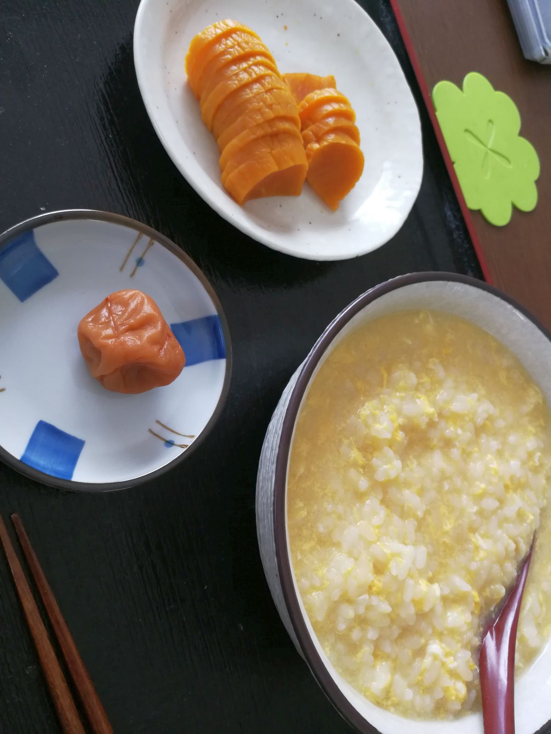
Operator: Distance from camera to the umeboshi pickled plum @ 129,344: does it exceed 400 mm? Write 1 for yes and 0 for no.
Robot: 0
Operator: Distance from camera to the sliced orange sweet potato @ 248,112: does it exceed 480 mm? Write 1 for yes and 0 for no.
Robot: 0
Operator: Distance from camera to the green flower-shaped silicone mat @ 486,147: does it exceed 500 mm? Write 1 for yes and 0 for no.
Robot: 0
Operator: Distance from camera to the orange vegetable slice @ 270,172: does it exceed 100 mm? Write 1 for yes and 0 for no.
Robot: 1
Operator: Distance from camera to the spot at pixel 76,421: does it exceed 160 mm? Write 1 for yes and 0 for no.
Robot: 1
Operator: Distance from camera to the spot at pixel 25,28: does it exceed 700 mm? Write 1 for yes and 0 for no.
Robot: 0
